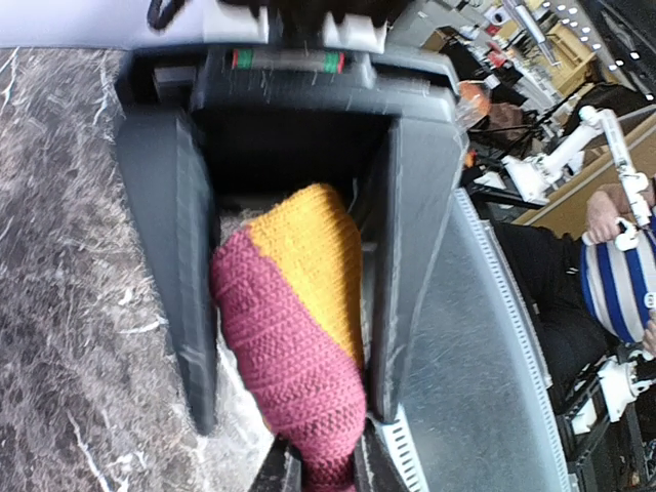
**Question:** The point at [183, 164] is how far from the camera?
**Answer:** Depth: 7.4 centimeters.

**Question:** i need the depth for the point at [249, 52]
**Answer:** Looks like 8.4 centimeters.

**Question:** the point at [496, 469] or the point at [521, 83] nearer to camera
**Answer:** That's the point at [496, 469].

**Question:** Camera-wise, the point at [461, 299] or the point at [315, 420], which is closer?
**Answer:** The point at [315, 420], I think.

**Question:** Distance from the point at [521, 83] to the point at [297, 301]?
**Answer:** That's roughly 439.6 centimeters.

**Question:** depth of the point at [297, 301]
**Answer:** Approximately 7.8 centimeters.

